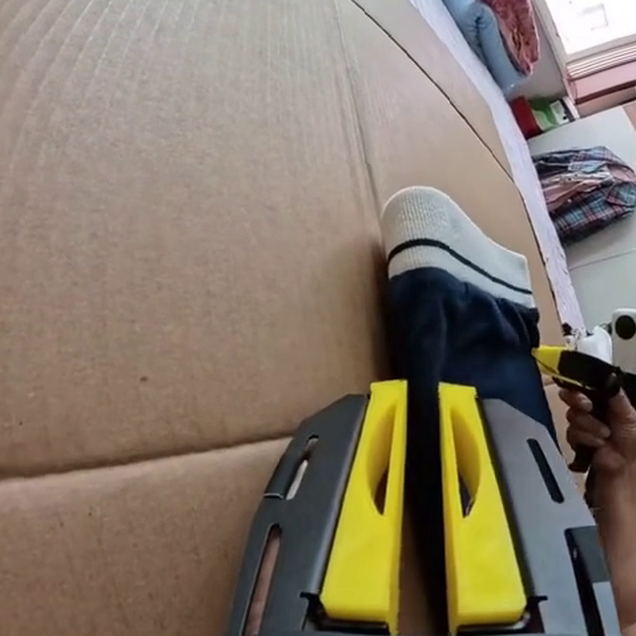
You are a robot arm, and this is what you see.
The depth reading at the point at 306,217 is 10.9 inches.
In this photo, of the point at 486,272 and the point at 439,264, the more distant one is the point at 486,272.
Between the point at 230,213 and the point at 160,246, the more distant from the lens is the point at 230,213.
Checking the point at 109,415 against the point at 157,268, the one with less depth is the point at 109,415.
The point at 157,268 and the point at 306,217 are 5.0 inches apart.
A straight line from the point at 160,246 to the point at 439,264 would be 7.7 inches long.
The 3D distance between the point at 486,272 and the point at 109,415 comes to 13.4 inches.
